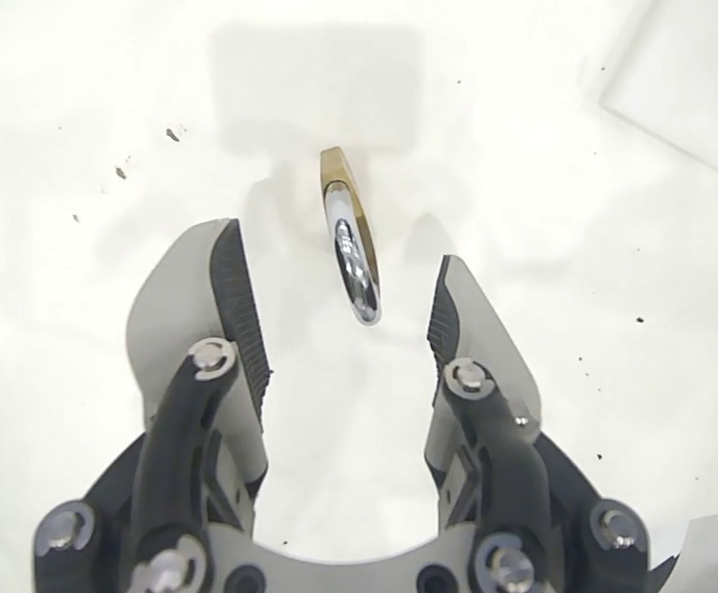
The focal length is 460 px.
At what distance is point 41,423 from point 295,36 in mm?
202

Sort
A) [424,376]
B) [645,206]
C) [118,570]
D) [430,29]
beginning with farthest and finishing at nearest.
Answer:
[424,376] > [645,206] > [430,29] > [118,570]

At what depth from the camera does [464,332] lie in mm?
109

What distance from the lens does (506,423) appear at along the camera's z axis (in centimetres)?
8.5

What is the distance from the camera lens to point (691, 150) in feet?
0.525

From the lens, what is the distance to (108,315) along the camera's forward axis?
0.182 meters

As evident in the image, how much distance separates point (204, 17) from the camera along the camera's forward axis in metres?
0.133

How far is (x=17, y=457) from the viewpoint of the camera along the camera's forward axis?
0.716 feet

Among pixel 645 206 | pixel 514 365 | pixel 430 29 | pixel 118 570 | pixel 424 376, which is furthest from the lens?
pixel 424 376

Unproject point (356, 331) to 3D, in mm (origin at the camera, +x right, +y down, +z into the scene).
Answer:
(-1, 14, 191)

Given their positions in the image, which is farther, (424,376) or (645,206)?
(424,376)

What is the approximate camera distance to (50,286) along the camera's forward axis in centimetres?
17.4

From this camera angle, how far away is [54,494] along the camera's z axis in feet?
0.762

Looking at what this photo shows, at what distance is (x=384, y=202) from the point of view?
165 millimetres

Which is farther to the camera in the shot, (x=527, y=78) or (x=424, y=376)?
(x=424, y=376)

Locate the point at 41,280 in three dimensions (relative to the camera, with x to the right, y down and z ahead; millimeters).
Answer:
(-123, -6, 173)

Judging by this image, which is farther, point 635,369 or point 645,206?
point 635,369

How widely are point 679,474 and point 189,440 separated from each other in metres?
0.274

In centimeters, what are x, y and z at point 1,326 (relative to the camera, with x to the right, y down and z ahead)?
(-14.7, 1.2, 18.2)

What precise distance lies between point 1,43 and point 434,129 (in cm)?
14.2

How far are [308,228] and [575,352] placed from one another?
0.129 metres

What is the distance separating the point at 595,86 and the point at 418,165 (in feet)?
0.211

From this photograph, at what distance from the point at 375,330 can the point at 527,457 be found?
11.5cm
